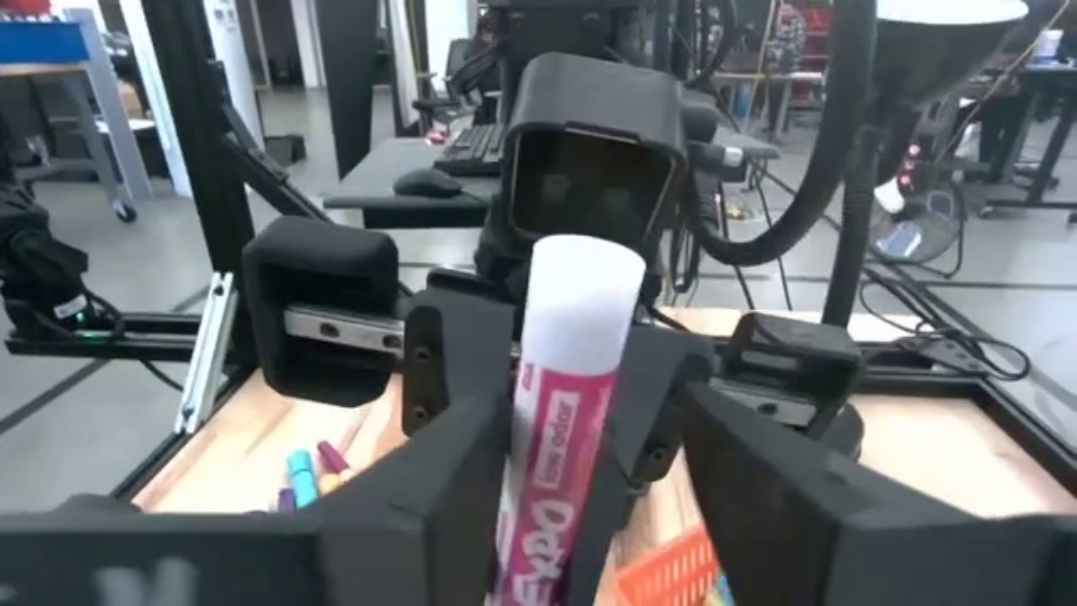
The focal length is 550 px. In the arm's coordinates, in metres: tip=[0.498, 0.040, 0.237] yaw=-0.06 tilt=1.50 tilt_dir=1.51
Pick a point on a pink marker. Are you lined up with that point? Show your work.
Pink marker: pixel (584, 280)
Going straight down, the gripper lands at: (580, 508)
Gap right in the picture ~ -0.005 m
Gap up in the picture ~ -0.007 m, after correcting for the viewing angle (in raw pixels, the point is above the landing spot)
Picture right, in the arm's axes = (cos(yaw), sin(yaw)) = (cos(-0.06), sin(-0.06)) = (0.998, -0.060)
Picture up, in the arm's axes = (-sin(yaw), cos(yaw)) = (0.060, 0.998)
Move = gap right * picture right + gap up * picture up = -0.005 * (0.998, -0.060) + (-0.007) * (0.060, 0.998) = (-0.005, -0.007) m
Target = tip + move = (0.498, 0.040) + (-0.005, -0.007) = (0.493, 0.033) m
Distance to move = sqrt((-0.005)**2 + (-0.007)**2) = 0.009 m
Lined up (within 0.02 m)? 0.009 < 0.02, so yes
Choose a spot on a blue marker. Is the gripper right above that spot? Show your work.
Blue marker: pixel (300, 465)
Going straight down, the gripper lands at: (580, 508)
Gap right in the picture ~ -0.184 m
Gap up in the picture ~ 0.235 m
Picture right, in the arm's axes = (cos(yaw), sin(yaw)) = (cos(-0.06), sin(-0.06)) = (0.998, -0.060)
Picture up, in the arm's axes = (-sin(yaw), cos(yaw)) = (0.060, 0.998)
Move = gap right * picture right + gap up * picture up = -0.184 * (0.998, -0.060) + 0.235 * (0.060, 0.998) = (-0.170, 0.246) m
Target = tip + move = (0.498, 0.040) + (-0.170, 0.246) = (0.328, 0.286) m
Distance to move = sqrt((-0.170)**2 + 0.246**2) = 0.299 m
Lined up (within 0.02 m)? 0.299 >= 0.02, so no
